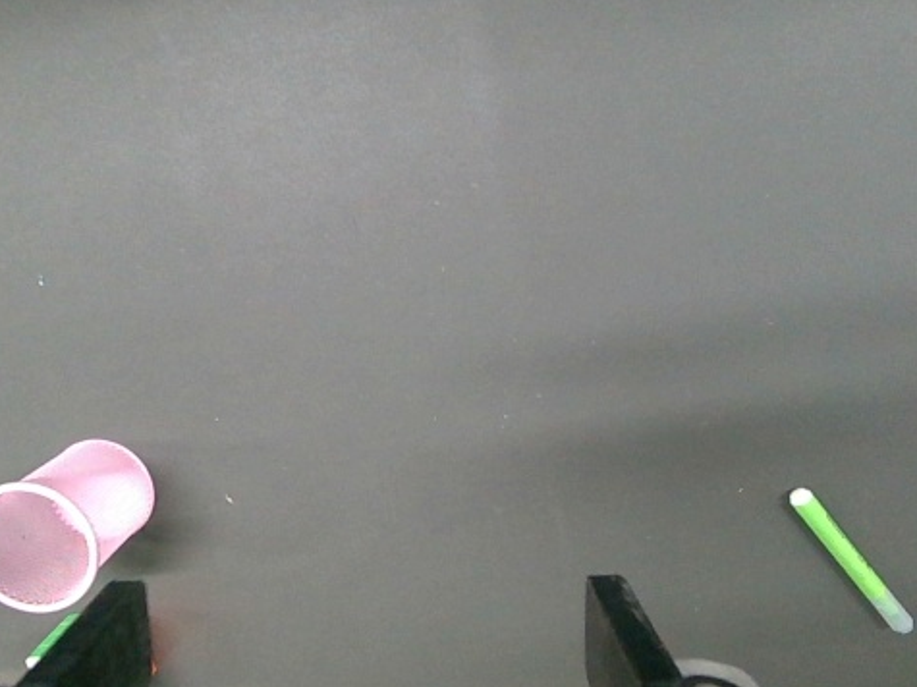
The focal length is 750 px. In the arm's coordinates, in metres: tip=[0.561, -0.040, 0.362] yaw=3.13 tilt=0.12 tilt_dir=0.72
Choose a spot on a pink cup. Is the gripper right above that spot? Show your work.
Pink cup: at (39, 533)
Where the gripper would land: (450, 343)
Error right in the picture ≈ -0.278 m
Error up in the picture ≈ -0.117 m
Picture right, in the arm's axes = (cos(yaw), sin(yaw)) = (cos(3.13), sin(3.13)) = (-1.000, 0.012)
Picture up, in the arm's axes = (-sin(yaw), cos(yaw)) = (-0.012, -1.000)
Move = error right × picture right + error up × picture up = -0.278 × (-1.000, 0.012) + (-0.117) × (-0.012, -1.000) = (0.279, 0.114) m
Goal = tip + move = (0.561, -0.040) + (0.279, 0.114) = (0.840, 0.074) m
Length of the move = √(0.279² + 0.114²) = 0.301 m
Lined up (within 0.02 m)? 0.301 ≥ 0.02, so no
